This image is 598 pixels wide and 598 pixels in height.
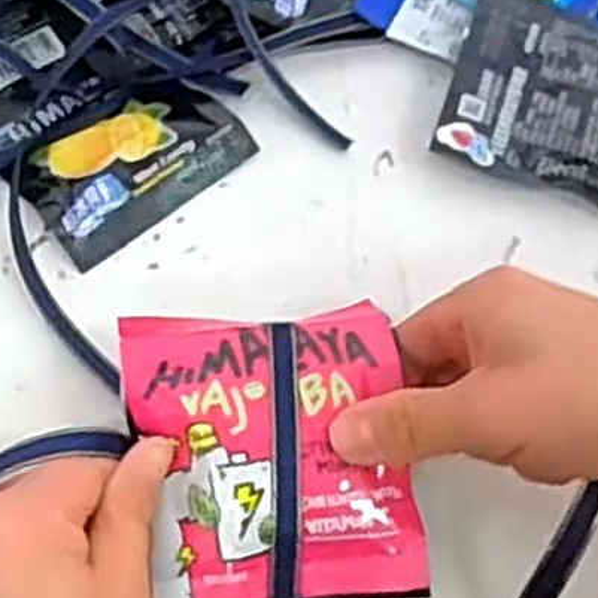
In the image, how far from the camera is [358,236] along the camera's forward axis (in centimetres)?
41.8

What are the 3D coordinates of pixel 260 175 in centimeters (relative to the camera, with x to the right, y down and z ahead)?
(-1.6, -5.0, 42.5)

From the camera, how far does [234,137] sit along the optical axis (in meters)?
0.42

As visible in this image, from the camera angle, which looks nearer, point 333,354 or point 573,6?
point 333,354

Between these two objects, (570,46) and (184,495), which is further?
(570,46)

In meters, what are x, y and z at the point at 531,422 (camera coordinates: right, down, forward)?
(0.062, 0.033, 0.294)

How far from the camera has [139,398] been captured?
33.5 cm

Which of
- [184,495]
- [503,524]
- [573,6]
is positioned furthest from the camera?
[573,6]

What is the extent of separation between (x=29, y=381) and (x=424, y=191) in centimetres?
17.1

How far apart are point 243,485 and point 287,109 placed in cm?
17.5

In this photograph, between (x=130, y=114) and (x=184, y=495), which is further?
(x=130, y=114)

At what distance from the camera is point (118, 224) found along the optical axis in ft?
1.33

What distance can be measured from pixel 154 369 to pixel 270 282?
83 millimetres

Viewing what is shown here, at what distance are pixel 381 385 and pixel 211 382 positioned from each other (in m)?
0.05

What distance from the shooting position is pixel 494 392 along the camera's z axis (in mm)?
302

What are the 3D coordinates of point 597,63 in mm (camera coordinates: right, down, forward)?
(123, -97, 444)

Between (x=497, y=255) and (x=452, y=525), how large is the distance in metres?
0.11

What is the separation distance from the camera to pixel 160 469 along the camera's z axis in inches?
12.86

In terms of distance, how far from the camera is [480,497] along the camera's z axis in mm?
365

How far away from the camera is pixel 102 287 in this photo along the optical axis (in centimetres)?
39.8

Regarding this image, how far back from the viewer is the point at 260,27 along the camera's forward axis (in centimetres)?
44.3

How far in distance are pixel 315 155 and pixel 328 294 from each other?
2.43 inches

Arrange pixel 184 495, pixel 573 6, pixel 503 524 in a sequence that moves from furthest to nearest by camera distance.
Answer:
pixel 573 6 → pixel 503 524 → pixel 184 495
